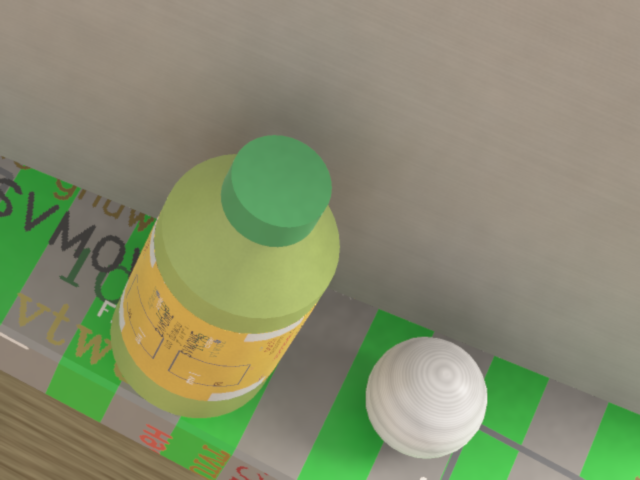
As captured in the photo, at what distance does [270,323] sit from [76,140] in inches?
4.25

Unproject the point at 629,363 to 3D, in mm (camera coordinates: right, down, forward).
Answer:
(104, 42, 746)

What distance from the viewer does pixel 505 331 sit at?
0.752 m

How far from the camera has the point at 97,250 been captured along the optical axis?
29.26 inches

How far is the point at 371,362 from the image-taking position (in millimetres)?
753

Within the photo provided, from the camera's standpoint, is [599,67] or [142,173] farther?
[142,173]

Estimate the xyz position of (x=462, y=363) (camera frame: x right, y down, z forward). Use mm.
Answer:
(46, 40, 719)

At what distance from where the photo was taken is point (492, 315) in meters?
0.745

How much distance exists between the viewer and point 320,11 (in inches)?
24.87

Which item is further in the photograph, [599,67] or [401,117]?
[401,117]

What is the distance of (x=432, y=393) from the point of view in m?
0.710

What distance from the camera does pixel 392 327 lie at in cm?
76.1

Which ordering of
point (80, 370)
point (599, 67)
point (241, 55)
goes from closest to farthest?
point (599, 67) → point (241, 55) → point (80, 370)

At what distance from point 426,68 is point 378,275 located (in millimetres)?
122

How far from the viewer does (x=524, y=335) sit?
2.462 feet

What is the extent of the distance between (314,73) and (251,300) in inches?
2.75

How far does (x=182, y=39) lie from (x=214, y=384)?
0.113 meters
